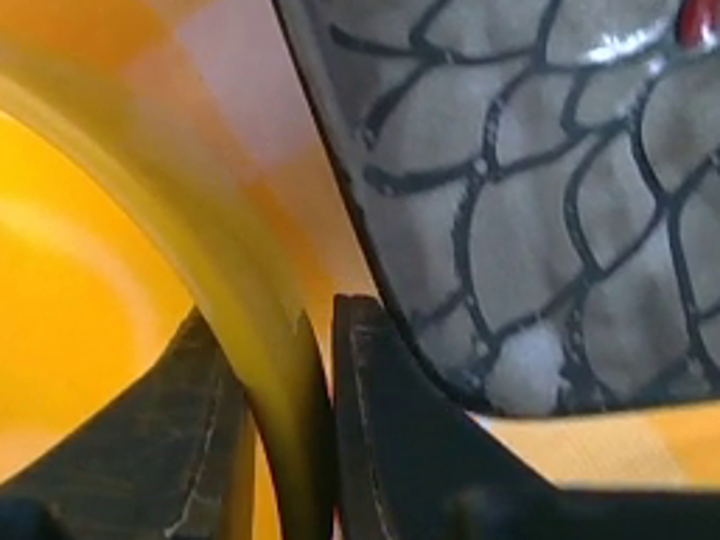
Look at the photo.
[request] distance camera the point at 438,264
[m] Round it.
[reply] 0.14 meters.
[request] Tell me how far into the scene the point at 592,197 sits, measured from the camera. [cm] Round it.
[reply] 14 centimeters.
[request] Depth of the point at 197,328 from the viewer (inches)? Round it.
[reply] 5 inches.
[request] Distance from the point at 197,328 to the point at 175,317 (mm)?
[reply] 28 millimeters.
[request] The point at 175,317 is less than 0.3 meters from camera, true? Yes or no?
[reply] Yes.
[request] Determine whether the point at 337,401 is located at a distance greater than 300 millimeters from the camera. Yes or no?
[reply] No.
